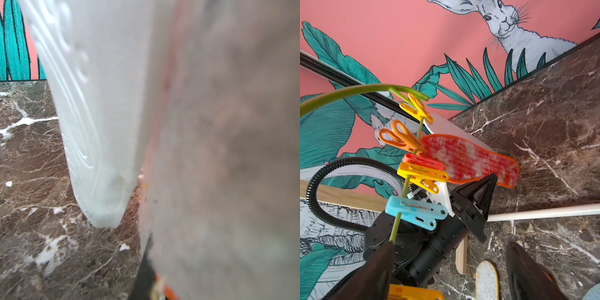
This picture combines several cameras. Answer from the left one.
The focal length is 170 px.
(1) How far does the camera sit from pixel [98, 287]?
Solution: about 146 mm
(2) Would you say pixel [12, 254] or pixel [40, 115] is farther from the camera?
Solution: pixel [40, 115]
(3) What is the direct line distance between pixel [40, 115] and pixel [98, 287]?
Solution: about 213 mm
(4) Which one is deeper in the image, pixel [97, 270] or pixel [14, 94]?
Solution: pixel [14, 94]
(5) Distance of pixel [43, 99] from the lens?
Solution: about 263 mm
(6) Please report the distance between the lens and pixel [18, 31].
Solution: about 260 mm
